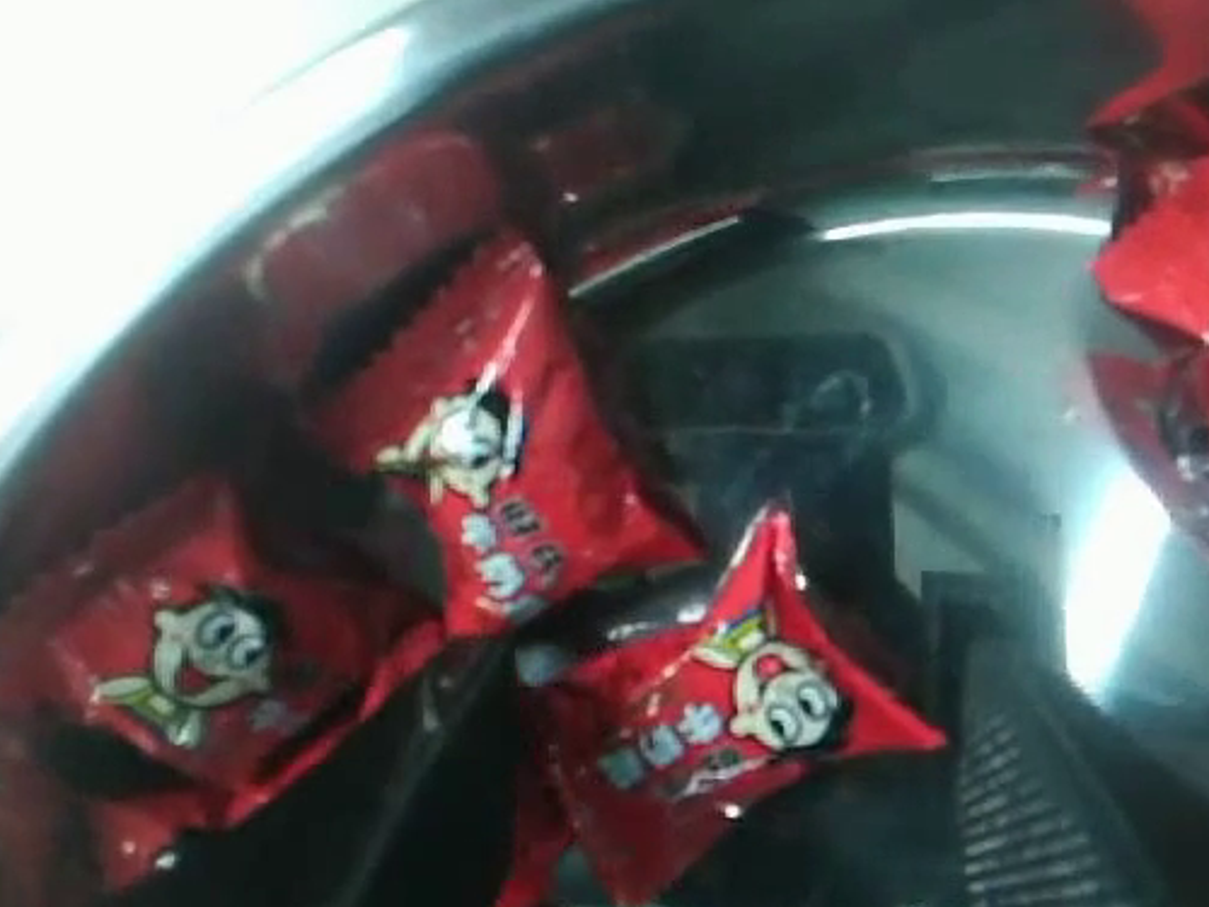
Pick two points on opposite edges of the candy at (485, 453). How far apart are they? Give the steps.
Physical size ≈ 3.1 cm
Opposite edges: (414, 320), (563, 597)
Size in pixels = √((563 - 414)² + (597 - 320)²) = 315 px
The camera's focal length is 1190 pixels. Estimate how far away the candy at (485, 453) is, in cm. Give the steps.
Distance = focal length × physical size / size in pixels = 1190 × 3.1 / 315 = 11.7 cm
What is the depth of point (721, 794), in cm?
12.1
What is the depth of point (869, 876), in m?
0.133
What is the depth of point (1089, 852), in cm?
8.4
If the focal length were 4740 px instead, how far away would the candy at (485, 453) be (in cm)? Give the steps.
Distance = focal length × physical size / size in pixels = 4740 × 3.1 / 315 = 46.6 cm
